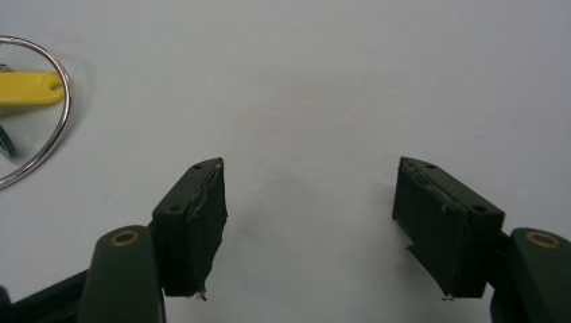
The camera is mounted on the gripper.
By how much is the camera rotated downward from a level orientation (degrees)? 63 degrees
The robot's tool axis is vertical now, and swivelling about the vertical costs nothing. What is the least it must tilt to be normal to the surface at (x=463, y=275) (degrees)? 44 degrees
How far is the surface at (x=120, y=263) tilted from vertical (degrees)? 49 degrees
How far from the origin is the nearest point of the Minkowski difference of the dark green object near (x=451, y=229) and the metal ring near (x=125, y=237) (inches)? 3 in
